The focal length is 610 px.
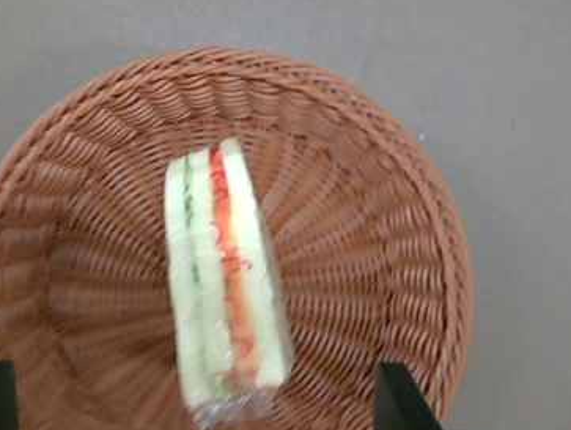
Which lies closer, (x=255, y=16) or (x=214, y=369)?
(x=214, y=369)

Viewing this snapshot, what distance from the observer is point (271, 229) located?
0.383 meters

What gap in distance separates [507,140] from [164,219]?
23.0cm

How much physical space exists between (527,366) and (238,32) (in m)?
0.295

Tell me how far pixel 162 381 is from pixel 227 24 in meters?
0.233

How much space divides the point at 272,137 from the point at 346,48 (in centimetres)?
7.7

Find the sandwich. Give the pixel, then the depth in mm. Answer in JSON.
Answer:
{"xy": [219, 271], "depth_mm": 304}

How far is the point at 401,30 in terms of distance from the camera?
39.5 cm

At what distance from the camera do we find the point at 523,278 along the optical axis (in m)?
0.422

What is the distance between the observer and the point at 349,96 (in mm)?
339

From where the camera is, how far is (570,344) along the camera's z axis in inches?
16.93

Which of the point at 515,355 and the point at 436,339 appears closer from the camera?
the point at 436,339

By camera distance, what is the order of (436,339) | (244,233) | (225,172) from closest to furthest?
(244,233) < (225,172) < (436,339)

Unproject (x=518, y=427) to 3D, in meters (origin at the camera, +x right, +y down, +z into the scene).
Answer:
(0.157, 0.143, 0.433)

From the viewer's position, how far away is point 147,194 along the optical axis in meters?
0.376

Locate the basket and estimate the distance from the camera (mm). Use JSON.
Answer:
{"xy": [52, 248], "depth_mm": 378}

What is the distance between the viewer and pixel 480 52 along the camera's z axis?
402 millimetres

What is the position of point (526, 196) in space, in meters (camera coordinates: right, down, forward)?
(0.159, -0.013, 0.416)

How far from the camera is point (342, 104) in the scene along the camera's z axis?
0.338 m
